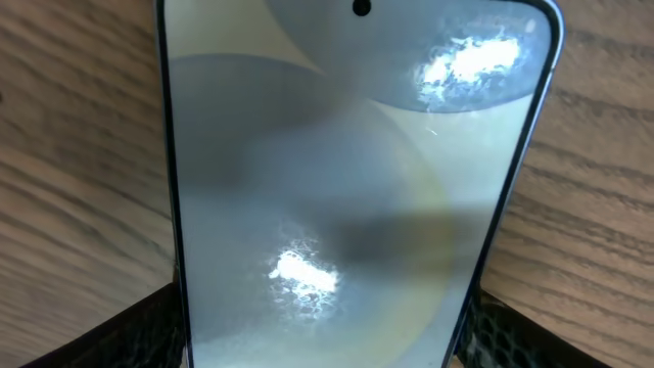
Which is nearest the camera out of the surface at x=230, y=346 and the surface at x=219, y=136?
The surface at x=219, y=136.

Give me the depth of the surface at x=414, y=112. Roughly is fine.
7 centimetres.

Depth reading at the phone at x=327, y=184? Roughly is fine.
8 centimetres.

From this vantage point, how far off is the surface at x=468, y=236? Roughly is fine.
8 centimetres.

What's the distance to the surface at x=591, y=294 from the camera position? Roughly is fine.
10 centimetres.

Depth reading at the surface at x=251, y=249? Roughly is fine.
8 centimetres.

